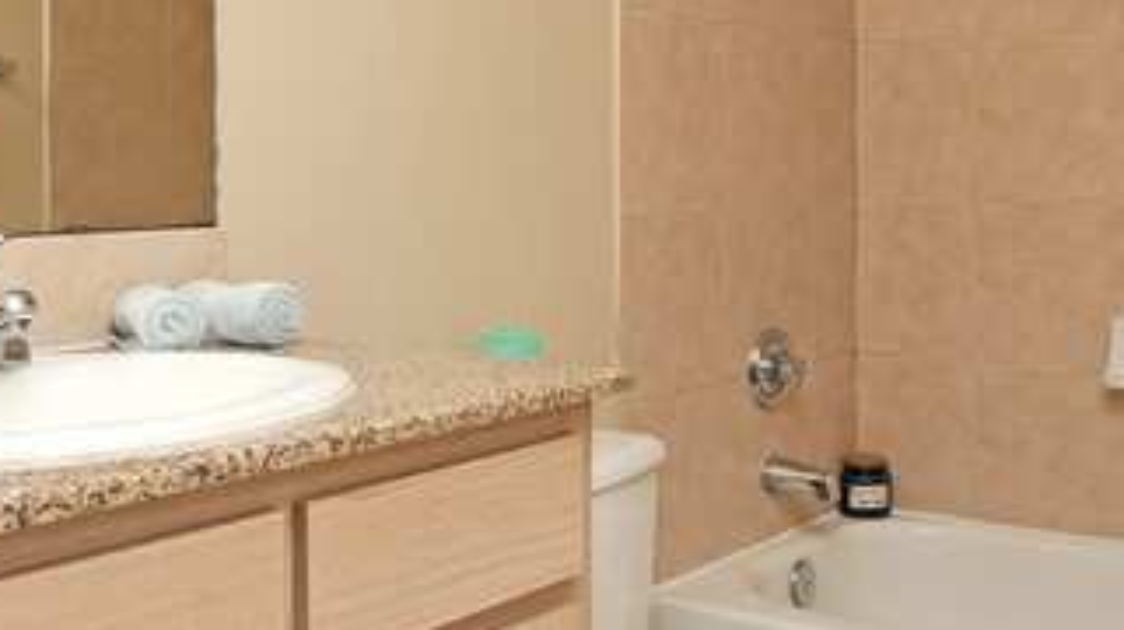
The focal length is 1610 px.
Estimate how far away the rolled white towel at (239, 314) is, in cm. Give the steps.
Edge pixels: (198, 312), (306, 312)
Real size: about 10.7 cm
Size in pixels = 306 - 198 = 108 px
Depth = focal length * real size / size in pixels = 1610 * 10.7 / 108 = 159.5 cm
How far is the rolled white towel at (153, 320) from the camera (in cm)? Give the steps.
Edge pixels: (111, 316), (204, 316)
Real size: about 9.2 cm
Size in pixels = 204 - 111 = 93 px
Depth = focal length * real size / size in pixels = 1610 * 9.2 / 93 = 159.3 cm
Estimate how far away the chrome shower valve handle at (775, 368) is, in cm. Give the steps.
Edge pixels: (772, 327), (772, 407)
Real size: about 14.2 cm
Size in pixels = 407 - 327 = 80 px
Depth = focal length * real size / size in pixels = 1610 * 14.2 / 80 = 285.8 cm
